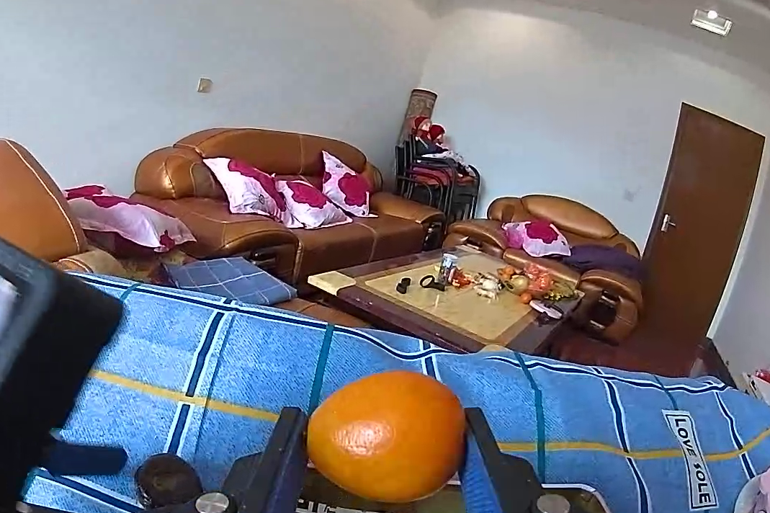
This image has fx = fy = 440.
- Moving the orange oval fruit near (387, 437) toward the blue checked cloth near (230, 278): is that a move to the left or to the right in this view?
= left
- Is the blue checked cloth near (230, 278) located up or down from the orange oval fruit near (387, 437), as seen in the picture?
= up
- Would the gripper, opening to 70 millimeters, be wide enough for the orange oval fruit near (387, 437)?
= yes
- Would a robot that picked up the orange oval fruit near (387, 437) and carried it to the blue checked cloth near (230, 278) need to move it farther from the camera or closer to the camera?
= farther
